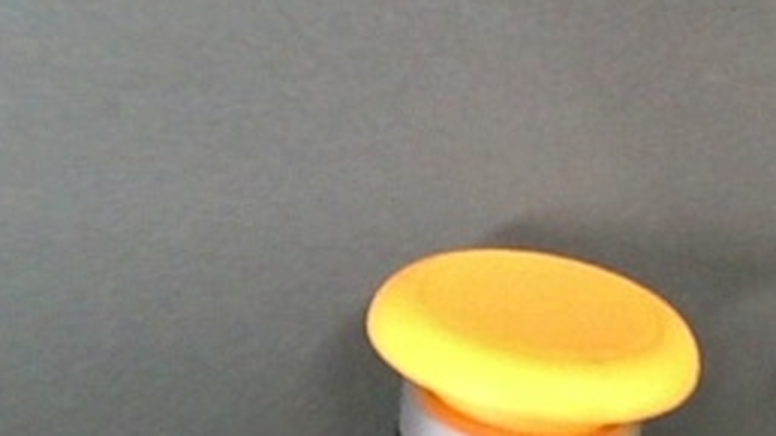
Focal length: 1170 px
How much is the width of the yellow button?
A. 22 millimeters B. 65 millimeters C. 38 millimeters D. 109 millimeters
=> C.
